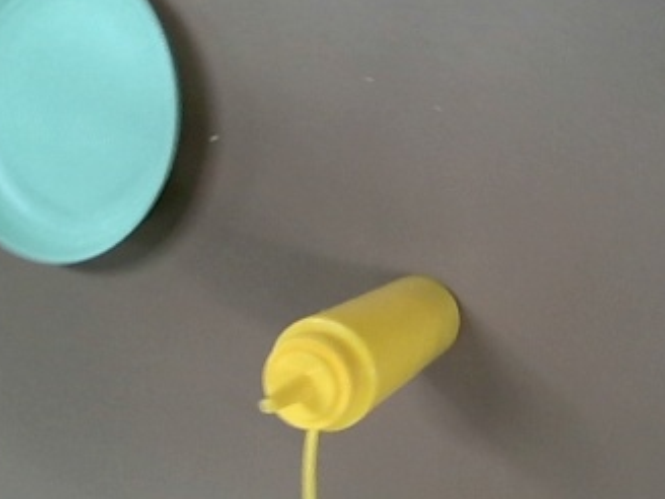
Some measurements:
Prompt: Next: depth of the surface at x=17, y=205 minus depth of the surface at x=361, y=485. In mm, please. Reply in plain English.
Response: The gap is 72mm.

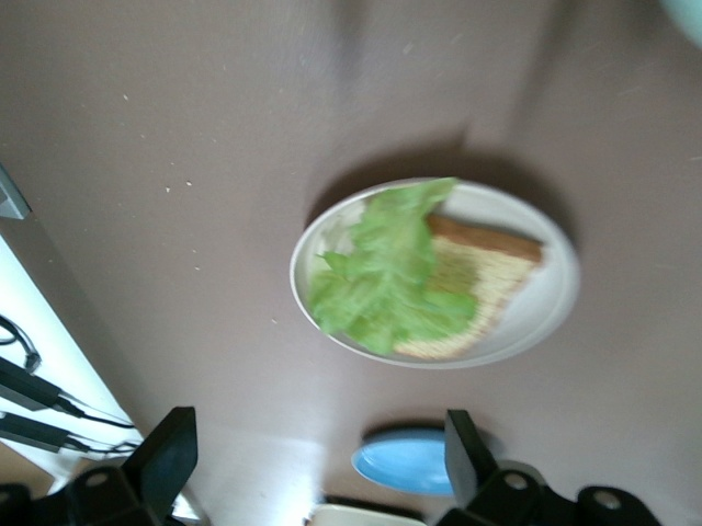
Prompt: Next: depth of the surface at x=213, y=461 minus depth of the surface at x=459, y=465. In mm, please. Reply in plain English.
Response: The gap is 625mm.

